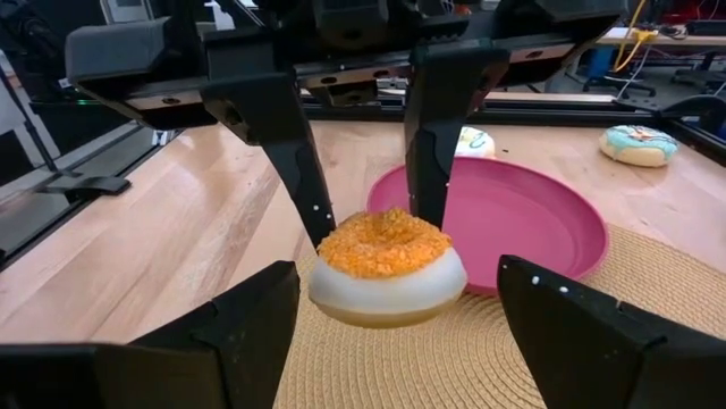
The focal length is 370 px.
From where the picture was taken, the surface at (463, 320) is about 24.2 centimetres away.
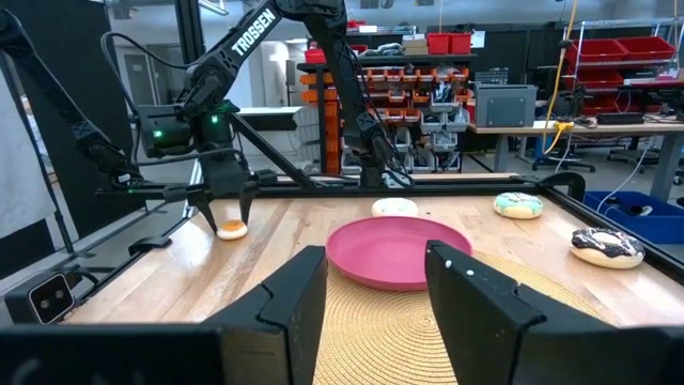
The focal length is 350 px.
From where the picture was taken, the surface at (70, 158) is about 267.6 centimetres away.
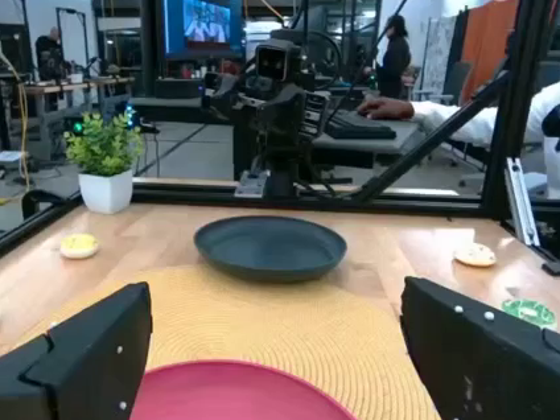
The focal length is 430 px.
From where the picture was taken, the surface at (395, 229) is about 69.4 centimetres away.
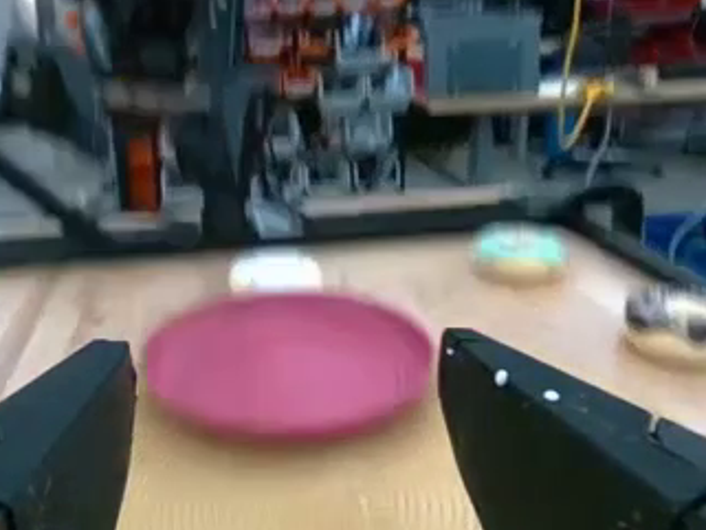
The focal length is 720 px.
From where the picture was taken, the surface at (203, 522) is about 35.2 centimetres away.
